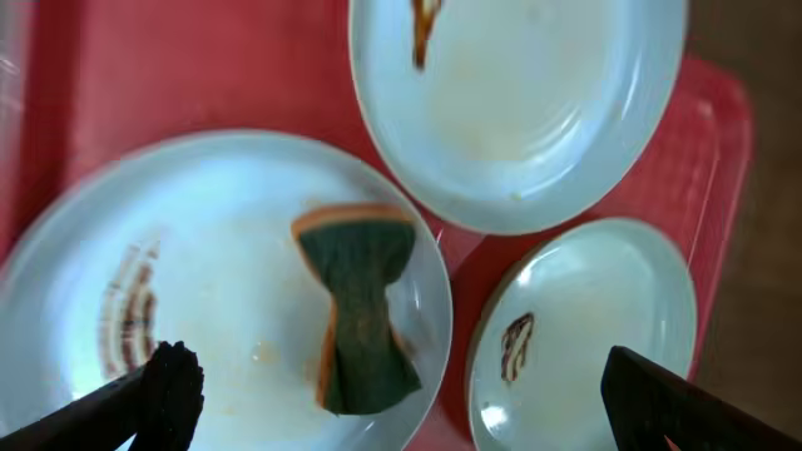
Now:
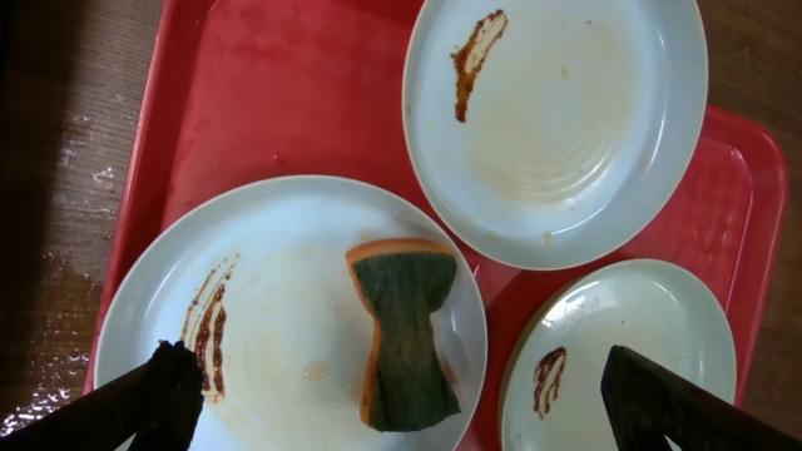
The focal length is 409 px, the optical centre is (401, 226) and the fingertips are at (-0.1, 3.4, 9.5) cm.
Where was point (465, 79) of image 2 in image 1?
[423, 18]
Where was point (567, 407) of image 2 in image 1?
[535, 374]
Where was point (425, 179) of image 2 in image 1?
[380, 137]
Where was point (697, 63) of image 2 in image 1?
out of view
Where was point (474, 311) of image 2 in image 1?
[436, 279]
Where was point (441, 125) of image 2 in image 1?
[397, 75]
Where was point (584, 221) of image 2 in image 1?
[553, 180]
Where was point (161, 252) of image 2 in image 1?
[65, 226]
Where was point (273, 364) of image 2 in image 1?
[216, 349]
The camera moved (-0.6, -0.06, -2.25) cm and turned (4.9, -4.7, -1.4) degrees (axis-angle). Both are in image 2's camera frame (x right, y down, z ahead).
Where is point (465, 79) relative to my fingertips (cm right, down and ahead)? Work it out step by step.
Match in image 1: (423, 18)
Lens distortion: small
Corrected for the turn = (423, 18) rotated by (-4.9, 4.7, 1.4) degrees = (460, 60)
Shift in y = 60 - 79 = -19 px
Pixels from centre = 60 - 226 = -166 px
Depth = (focal length · move down - pixels from centre · move ahead) / shift = (409 · (-0.06) - (-166) · (-2.25)) / (-19) = (-24.54 - 373.5) / (-19) = -398.04 / (-19) = 20.9 cm
Right of the camera = (x - centre x) · depth / focal length = (465 - 401) · 20.9 / 409 = 3.3 cm
Down from the camera = (y - centre y) · depth / focal length = (79 - 226) · 20.9 / 409 = -7.5 cm
From the fingertips = (right, down, depth) - fingertips = (3.3, -7.5, 20.9) - (-0.1, 3.4, 9.5) = (3.4, -10.9, 11.4) cm
Would the fingertips close on that exact spot? no
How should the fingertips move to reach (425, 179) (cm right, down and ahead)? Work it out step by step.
Match in image 1: (380, 137)
Lens distortion: small
Corrected for the turn = (380, 137) rotated by (-4.9, 4.7, 1.4) degrees = (415, 173)
Shift in x = 415 - 425 = -10 px
Pixels from centre = 415 - 401 = 14 px
Depth = (focal length · move right - pixels from centre · move ahead) / shift = (409 · (-0.6) - 14 · (-2.25)) / (-10) = (-245.4 - (-31.5)) / (-10) = -213.9 / (-10) = 21.4 cm
Right of the camera = (x - centre x) · depth / focal length = (425 - 401) · 21.4 / 409 = 1.3 cm
Down from the camera = (y - centre y) · depth / focal length = (179 - 226) · 21.4 / 409 = -2.5 cm
From the fingertips = (right, down, depth) - fingertips = (1.3, -2.5, 21.4) - (-0.1, 3.4, 9.5) = (1.4, -5.9, 11.9) cm
Would the fingertips close on that exact spot? no
